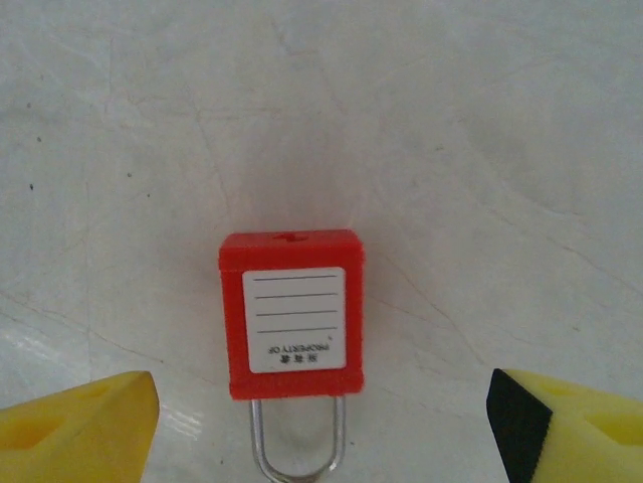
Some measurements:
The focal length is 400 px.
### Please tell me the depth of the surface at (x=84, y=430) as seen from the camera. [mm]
Somewhere near 67 mm.

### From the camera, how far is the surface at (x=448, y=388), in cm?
The depth is 13.9 cm.

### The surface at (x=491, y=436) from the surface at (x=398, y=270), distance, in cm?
My estimate is 7.6 cm.

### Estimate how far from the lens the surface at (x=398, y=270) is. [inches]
It's about 5.0 in away.

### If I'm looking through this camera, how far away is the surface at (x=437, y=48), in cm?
11.4 cm or so.

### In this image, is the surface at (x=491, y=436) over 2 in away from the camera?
Yes.

